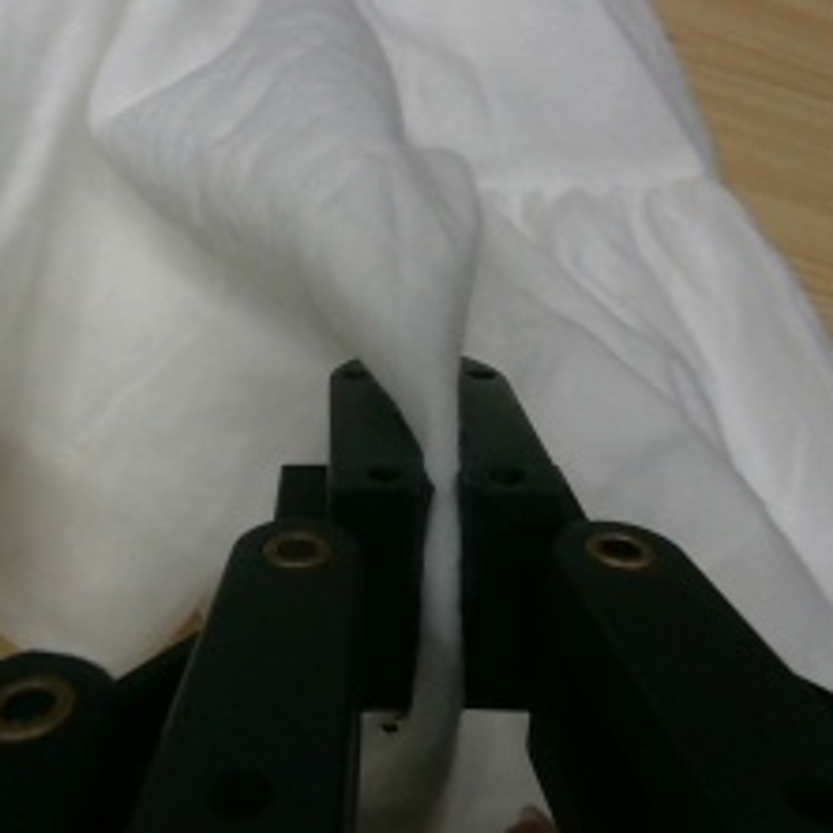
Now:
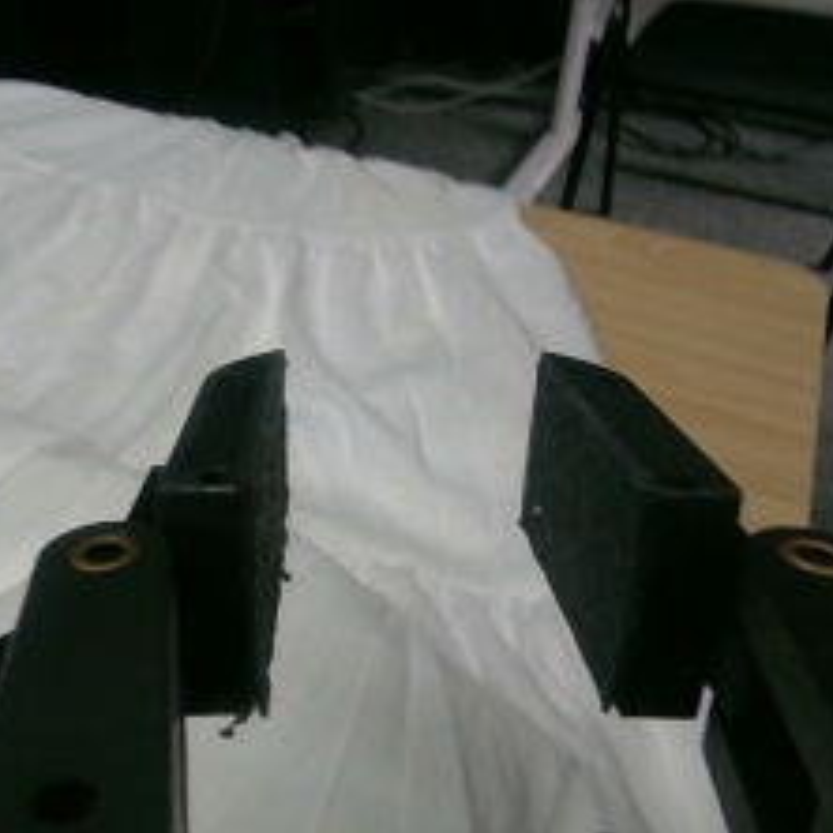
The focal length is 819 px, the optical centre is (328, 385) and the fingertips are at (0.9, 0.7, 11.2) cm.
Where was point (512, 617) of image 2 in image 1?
[528, 213]
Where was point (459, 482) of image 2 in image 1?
[432, 41]
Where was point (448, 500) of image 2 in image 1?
[422, 70]
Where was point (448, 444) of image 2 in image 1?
[413, 0]
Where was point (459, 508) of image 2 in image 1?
[439, 80]
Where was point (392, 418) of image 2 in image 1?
out of view
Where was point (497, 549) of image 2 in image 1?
[500, 135]
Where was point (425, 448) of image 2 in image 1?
[378, 0]
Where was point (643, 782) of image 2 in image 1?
[722, 416]
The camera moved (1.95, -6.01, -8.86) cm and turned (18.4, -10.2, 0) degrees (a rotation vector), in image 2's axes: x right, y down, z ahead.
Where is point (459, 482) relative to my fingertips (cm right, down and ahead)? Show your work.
In image 1: (432, 41)
Lens distortion: small
Corrected for the turn = (432, 41) rotated by (-18.4, 10.2, 0) degrees = (572, 316)
Shift in y = 316 - 482 = -166 px
Pixels from centre = 316 - 385 = -69 px
Depth = (focal length * move down - pixels from centre * move ahead) / shift = (819 * (-6.01) - (-69) * (-8.86)) / (-166) = (-4922.19 - 611.34) / (-166) = -5533.53 / (-166) = 33.3 cm
Right of the camera = (x - centre x) * depth / focal length = (459 - 328) * 33.3 / 819 = 5.3 cm
Down from the camera = (y - centre y) * depth / focal length = (482 - 385) * 33.3 / 819 = 3.9 cm
Offset = (right, down, depth) - fingertips = (5.3, 3.9, 33.3) - (0.9, 0.7, 11.2) = (4.4, 3.2, 22.1) cm
Between the fingers? no
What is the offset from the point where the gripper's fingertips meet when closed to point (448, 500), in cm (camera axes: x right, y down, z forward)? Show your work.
In image 1: (422, 70)
Lens distortion: small
Corrected for the turn = (422, 70) rotated by (-18.4, 10.2, 0) degrees = (564, 342)
Shift in y = 342 - 500 = -158 px
Pixels from centre = 342 - 385 = -43 px
Depth = (focal length * move down - pixels from centre * move ahead) / shift = (819 * (-6.01) - (-43) * (-8.86)) / (-158) = (-4922.19 - 380.98) / (-158) = -5303.17 / (-158) = 33.6 cm
Right of the camera = (x - centre x) * depth / focal length = (448 - 328) * 33.6 / 819 = 4.9 cm
Down from the camera = (y - centre y) * depth / focal length = (500 - 385) * 33.6 / 819 = 4.7 cm
Offset = (right, down, depth) - fingertips = (4.9, 4.7, 33.6) - (0.9, 0.7, 11.2) = (4.0, 4.0, 22.4) cm
Between the fingers? no
